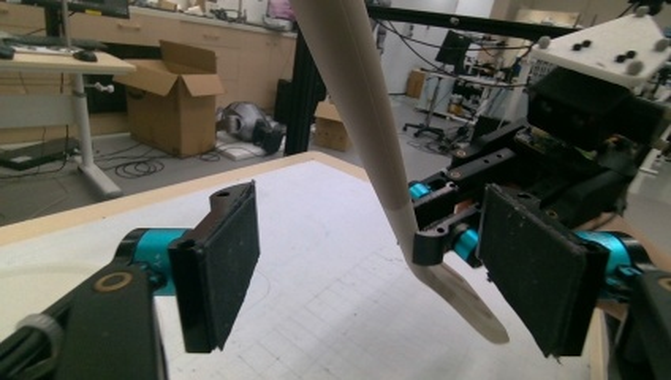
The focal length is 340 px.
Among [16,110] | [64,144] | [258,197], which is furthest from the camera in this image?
[64,144]

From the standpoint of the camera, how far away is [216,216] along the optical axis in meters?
0.082

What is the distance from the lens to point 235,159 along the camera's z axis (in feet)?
7.559

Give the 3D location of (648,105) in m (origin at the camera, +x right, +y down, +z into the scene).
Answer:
(0.146, -0.040, 0.160)

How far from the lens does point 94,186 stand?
5.390 ft

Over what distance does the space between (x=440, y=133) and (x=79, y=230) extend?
372.0 centimetres

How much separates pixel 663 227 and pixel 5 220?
12.847 ft

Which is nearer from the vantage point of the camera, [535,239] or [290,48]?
[535,239]

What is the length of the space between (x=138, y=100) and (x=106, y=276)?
251.7 cm

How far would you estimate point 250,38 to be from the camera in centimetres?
295.4

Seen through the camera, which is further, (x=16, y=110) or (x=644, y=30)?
(x=16, y=110)

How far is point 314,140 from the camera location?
2.902m

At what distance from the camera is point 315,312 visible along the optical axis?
0.330 m

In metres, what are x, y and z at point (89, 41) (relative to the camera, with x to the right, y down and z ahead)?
(-1.147, -0.689, 1.585)

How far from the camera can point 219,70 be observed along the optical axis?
109.87 inches

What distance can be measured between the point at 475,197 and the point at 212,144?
7.732 feet

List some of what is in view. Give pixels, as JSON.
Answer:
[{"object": "utensil", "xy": [356, 102]}]

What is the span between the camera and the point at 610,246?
0.075 m
